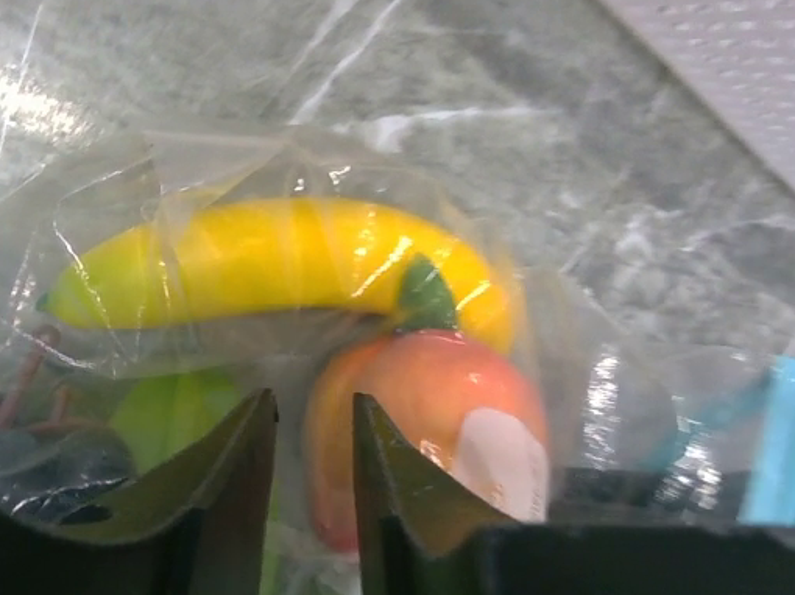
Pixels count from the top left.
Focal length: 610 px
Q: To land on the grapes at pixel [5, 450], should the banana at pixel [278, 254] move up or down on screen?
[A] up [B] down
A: [B]
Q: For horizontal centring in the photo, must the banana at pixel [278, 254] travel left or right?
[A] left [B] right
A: [B]
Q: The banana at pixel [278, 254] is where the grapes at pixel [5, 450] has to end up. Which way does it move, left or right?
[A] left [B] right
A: [B]
